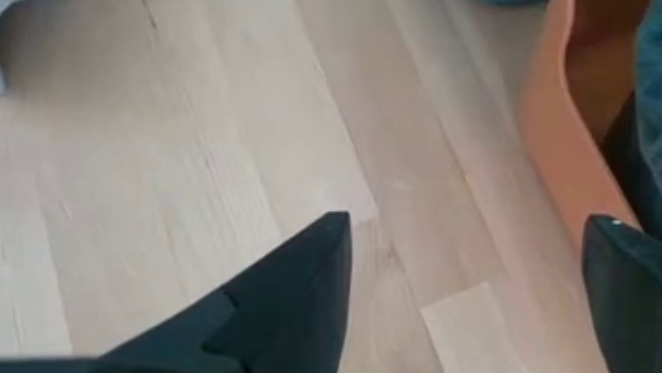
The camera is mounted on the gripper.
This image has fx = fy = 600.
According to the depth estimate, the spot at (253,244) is 11.0 inches from the camera.
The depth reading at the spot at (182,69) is 12.1 inches.
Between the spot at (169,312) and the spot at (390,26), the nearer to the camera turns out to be the spot at (169,312).
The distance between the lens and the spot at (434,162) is 11.8 inches.
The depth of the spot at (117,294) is 10.6 inches.
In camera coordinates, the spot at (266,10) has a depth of 12.7 inches.
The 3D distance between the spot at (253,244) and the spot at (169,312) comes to 1.7 inches.
